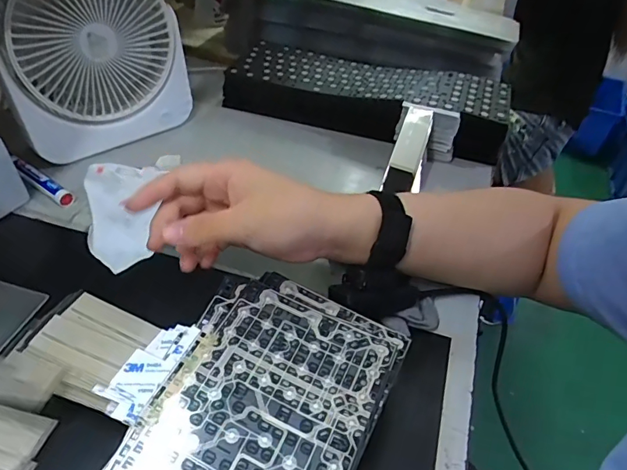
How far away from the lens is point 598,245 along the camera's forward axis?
34.3 centimetres

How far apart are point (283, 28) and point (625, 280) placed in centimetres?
60.7

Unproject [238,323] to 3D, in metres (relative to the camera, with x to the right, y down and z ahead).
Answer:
(-0.054, 0.063, 0.329)

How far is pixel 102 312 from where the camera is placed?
337 mm

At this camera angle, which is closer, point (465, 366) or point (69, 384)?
point (69, 384)

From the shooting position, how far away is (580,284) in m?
0.359

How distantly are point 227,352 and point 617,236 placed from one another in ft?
0.947

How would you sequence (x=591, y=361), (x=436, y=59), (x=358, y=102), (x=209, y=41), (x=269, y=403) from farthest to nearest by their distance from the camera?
1. (x=209, y=41)
2. (x=436, y=59)
3. (x=358, y=102)
4. (x=591, y=361)
5. (x=269, y=403)

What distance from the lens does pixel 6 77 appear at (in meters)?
0.447

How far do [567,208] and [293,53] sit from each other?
441 millimetres

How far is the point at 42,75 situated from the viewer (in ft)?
1.620

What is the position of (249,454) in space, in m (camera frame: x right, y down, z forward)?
(-0.038, 0.131, 0.272)

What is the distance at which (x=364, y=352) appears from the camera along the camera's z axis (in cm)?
32.3

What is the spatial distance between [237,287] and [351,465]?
0.148 m

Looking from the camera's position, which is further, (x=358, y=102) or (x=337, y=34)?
(x=337, y=34)

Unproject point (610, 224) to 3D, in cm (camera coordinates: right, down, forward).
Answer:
(22.1, -0.8, 34.0)

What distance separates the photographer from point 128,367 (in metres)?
0.298

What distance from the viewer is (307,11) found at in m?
0.722

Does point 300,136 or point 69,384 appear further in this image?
point 300,136

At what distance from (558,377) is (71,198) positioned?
0.562 m

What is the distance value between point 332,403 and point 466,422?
0.113m

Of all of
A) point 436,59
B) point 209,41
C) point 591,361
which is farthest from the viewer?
point 209,41

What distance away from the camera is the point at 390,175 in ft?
1.614
